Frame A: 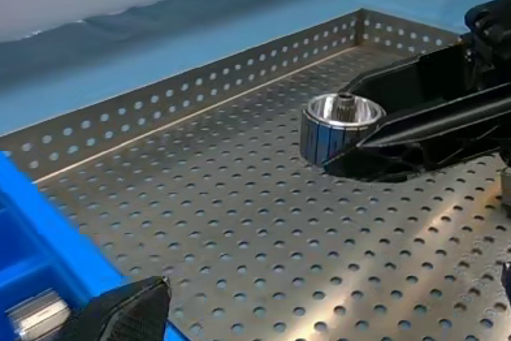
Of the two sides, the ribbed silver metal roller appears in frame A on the right.
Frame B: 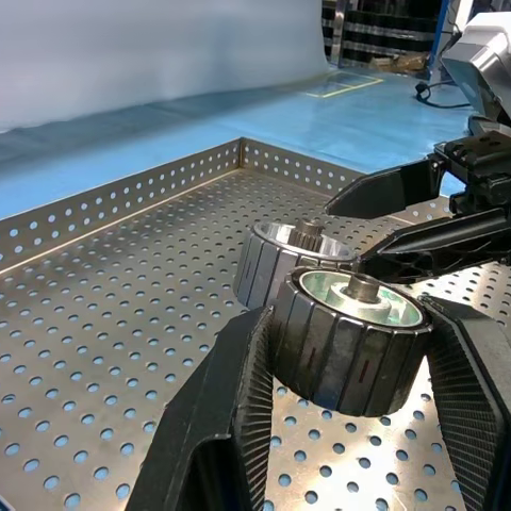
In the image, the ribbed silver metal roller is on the right.
